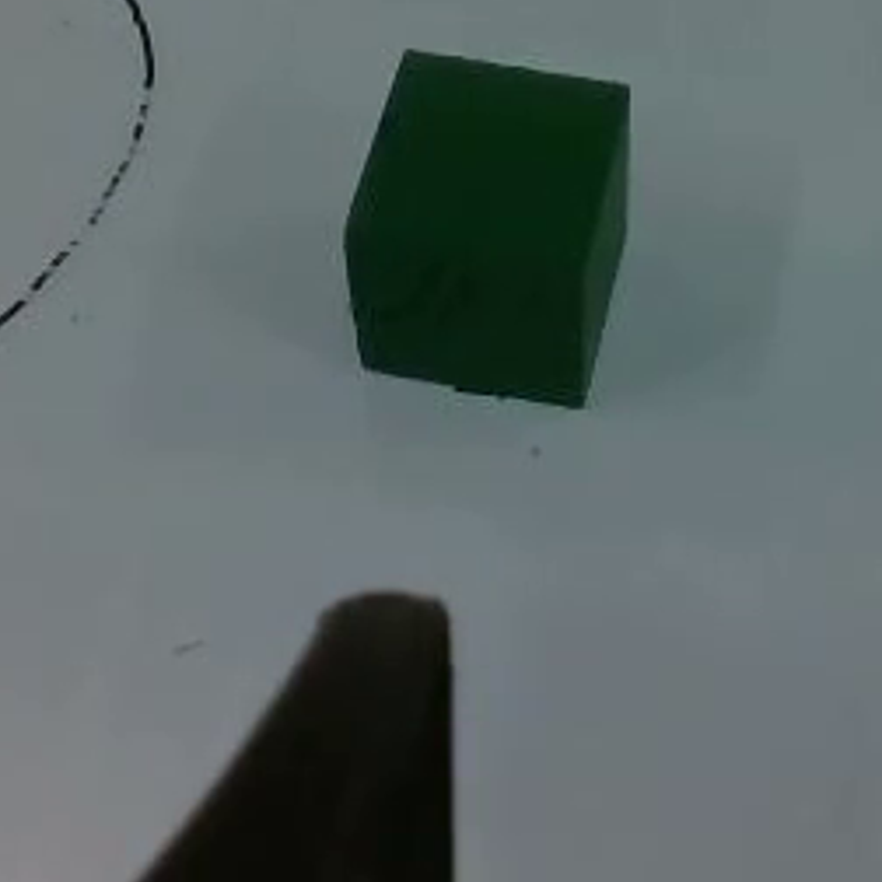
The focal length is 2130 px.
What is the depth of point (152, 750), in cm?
39.0
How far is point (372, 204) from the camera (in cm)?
41.0
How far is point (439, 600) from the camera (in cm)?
40.8
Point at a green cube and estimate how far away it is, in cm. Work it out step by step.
Location: (488, 208)
Edges: (460, 390), (511, 68)
Span in pixels = sqrt((511 - 460)^2 + (390 - 68)^2) = 326 px
Physical span ≈ 6.7 cm
Depth = focal length * physical span / span in pixels = 2130 * 6.7 / 326 = 43.8 cm
